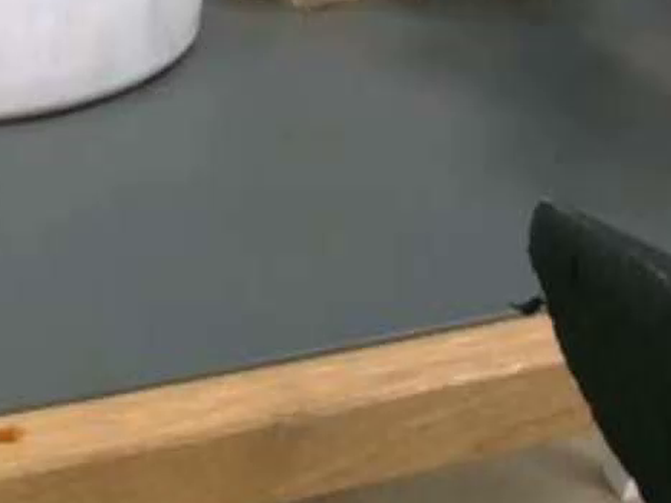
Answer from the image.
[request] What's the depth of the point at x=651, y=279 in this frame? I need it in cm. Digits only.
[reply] 10.6
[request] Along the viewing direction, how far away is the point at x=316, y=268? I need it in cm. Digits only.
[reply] 22.1
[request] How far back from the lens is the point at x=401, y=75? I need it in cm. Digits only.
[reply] 33.9
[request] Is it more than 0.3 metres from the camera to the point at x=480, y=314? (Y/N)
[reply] N.
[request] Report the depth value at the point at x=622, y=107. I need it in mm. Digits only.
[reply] 322
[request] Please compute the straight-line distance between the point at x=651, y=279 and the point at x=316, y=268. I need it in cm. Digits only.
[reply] 12.5
